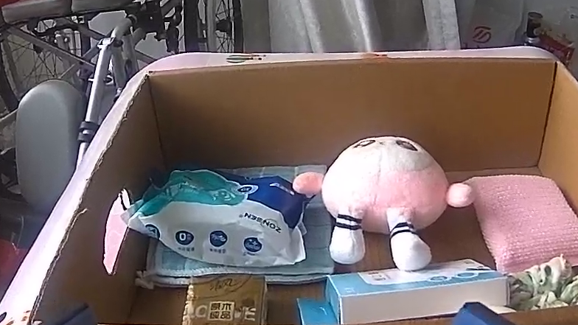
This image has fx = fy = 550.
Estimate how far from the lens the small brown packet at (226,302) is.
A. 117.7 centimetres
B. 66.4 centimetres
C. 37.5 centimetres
C
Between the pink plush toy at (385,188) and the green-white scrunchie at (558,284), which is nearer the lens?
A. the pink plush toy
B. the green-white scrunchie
B
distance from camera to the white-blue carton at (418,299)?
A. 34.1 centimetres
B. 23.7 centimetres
A
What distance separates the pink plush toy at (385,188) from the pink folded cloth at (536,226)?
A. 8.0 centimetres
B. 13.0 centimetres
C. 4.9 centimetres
B
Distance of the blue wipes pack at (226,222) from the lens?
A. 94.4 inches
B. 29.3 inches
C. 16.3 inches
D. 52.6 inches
C
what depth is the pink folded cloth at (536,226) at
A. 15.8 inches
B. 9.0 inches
A
